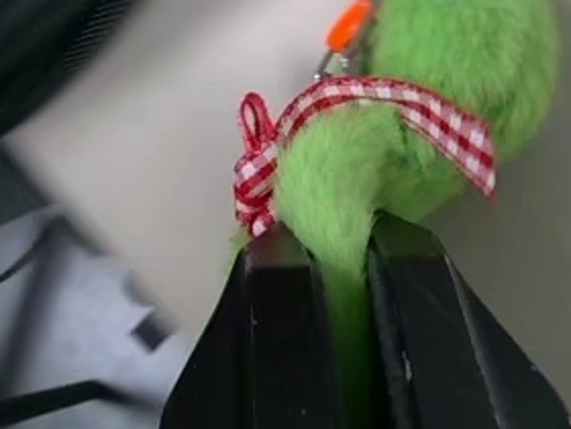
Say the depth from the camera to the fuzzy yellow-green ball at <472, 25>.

About 3.8 inches.

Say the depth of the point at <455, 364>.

About 2.8 inches.

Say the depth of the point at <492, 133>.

About 3.9 inches.

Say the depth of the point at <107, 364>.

About 40.2 inches.

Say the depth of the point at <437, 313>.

About 2.9 inches.

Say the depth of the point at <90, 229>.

About 5.8 inches.

